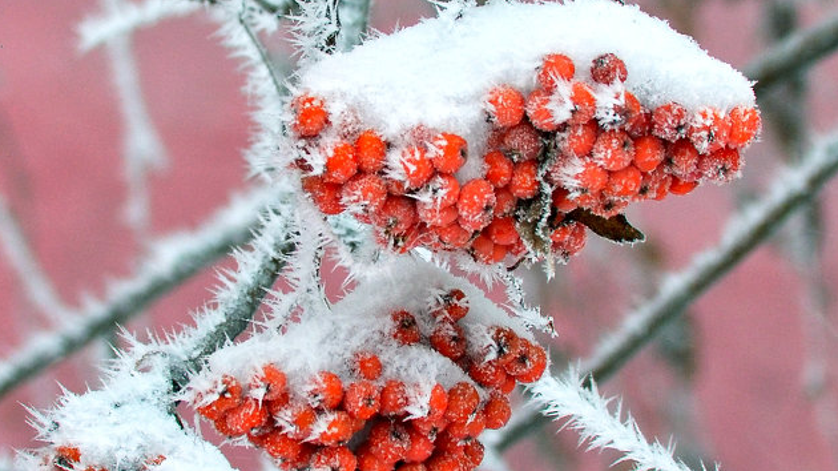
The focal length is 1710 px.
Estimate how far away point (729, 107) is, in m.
0.368
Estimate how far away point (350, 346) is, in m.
0.390
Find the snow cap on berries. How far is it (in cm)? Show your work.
Location: (506, 53)
Opposite edges: (303, 73), (734, 69)
Size in the image = √((734 − 303)² + (73 − 69)²) = 431 px
Actual size ≈ 9.3 cm
Distance from the camera = focal length × actual size ÷ size in the image = 1710 × 9.3 ÷ 431 = 36.9 cm
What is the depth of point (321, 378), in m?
0.378
